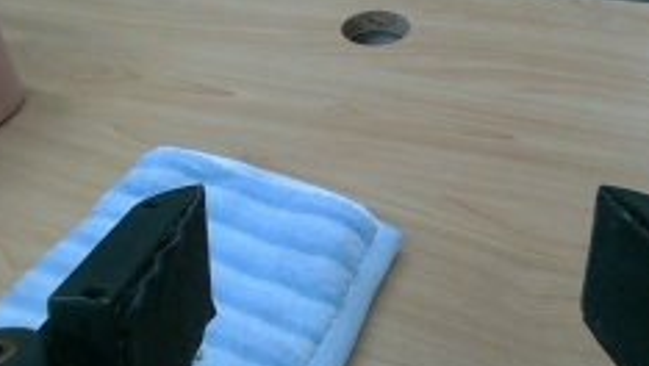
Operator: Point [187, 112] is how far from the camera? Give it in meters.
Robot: 0.377 m
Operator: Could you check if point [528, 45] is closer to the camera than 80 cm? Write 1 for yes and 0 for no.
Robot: 1
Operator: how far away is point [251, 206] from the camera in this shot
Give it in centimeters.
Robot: 28.5 cm
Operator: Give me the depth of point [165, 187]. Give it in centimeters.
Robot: 29.8 cm
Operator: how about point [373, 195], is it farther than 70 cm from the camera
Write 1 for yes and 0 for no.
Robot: 0
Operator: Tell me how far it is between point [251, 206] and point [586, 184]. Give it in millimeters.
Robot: 170 mm
